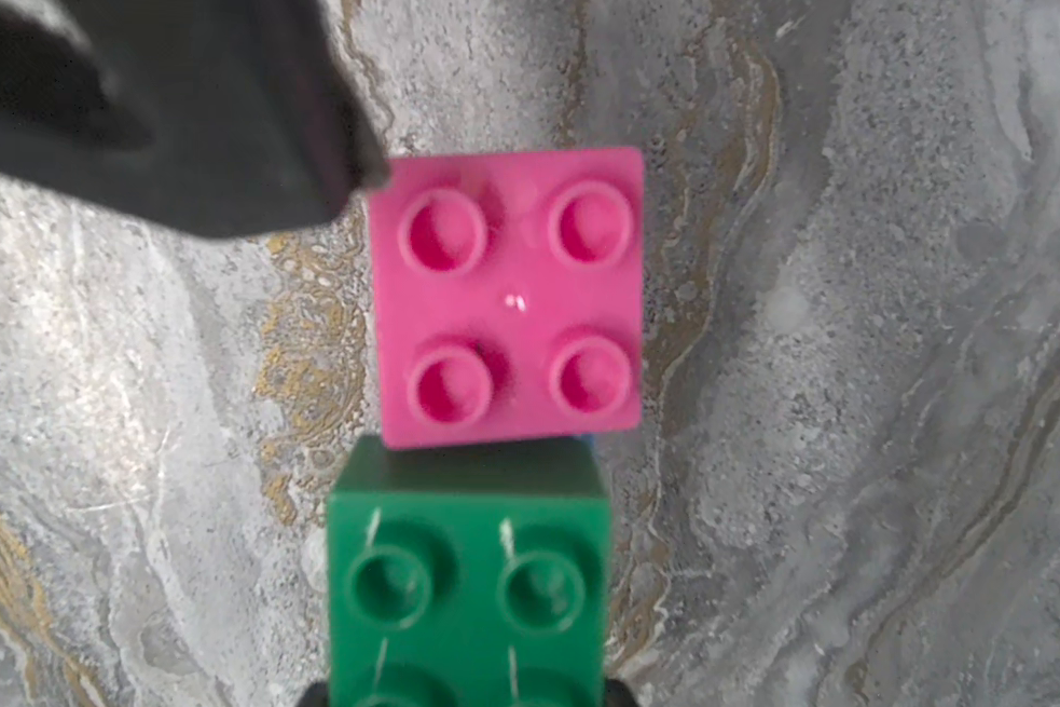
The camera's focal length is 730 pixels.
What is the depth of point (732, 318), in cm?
19.5
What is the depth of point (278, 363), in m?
0.179
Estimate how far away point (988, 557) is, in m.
0.224
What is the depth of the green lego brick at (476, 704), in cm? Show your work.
Actual size ≈ 3.0 cm
Opposite edges: (330, 704), (601, 704)
Size in the image = 601 - 330 = 271 px
Distance = focal length × actual size / size in the image = 730 × 3.0 / 271 = 8.1 cm
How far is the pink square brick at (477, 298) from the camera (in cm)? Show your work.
Actual size ≈ 3.0 cm
Opposite edges: (375, 304), (642, 291)
Size in the image = √((642 - 375)² + (304 - 291)²) = 267 px
Distance = focal length × actual size / size in the image = 730 × 3.0 / 267 = 8.2 cm
